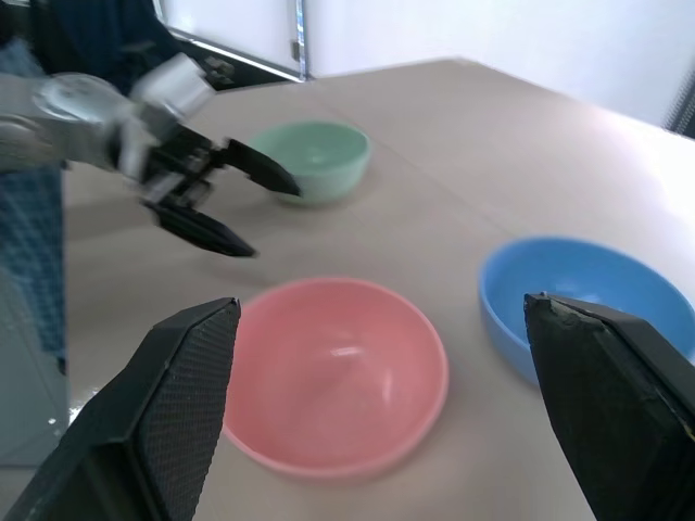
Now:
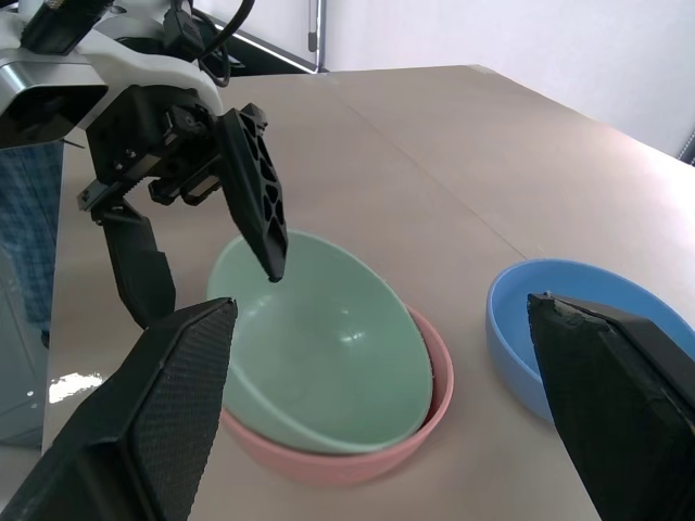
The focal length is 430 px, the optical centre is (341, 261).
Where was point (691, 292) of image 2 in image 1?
[681, 256]
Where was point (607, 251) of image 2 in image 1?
[597, 224]
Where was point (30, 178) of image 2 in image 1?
[33, 210]
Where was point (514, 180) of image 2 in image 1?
[501, 165]
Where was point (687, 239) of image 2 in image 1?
[676, 205]
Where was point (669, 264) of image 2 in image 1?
[658, 231]
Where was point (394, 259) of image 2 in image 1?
[389, 252]
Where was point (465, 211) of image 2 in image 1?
[454, 199]
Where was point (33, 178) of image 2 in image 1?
[35, 210]
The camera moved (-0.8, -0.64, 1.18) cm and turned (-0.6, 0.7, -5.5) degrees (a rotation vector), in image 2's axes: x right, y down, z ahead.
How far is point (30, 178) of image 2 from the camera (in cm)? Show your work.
In image 1: (33, 210)
Lens distortion: small
Corrected for the turn = (33, 210) rotated by (0.6, -0.7, 5.5) degrees = (31, 175)
Shift in y = 175 - 178 = -3 px, too small to triangulate
Estimated depth ~ 76.6 cm
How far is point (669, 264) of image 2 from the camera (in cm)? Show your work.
In image 1: (658, 231)
Lens distortion: small
Corrected for the turn = (658, 231) rotated by (0.6, -0.7, 5.5) degrees = (652, 257)
Shift in x = 652 - 669 = -17 px
Pixels from centre = 652 - 341 = 311 px
Depth = (focal length * move right - pixels from centre * move ahead) / shift = (430 * (-0.8) - 311 * 1.18) / (-17) = (-344 - 366.98) / (-17) = -710.98 / (-17) = 41.8 cm
